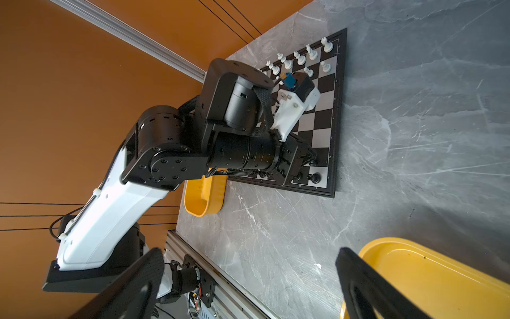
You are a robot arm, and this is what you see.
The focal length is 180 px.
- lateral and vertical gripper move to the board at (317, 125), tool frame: 14 centimeters to the right / 3 centimeters down.
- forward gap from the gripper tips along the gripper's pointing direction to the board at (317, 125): 29 centimeters.
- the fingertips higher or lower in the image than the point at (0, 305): Higher.
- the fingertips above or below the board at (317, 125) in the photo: Below.
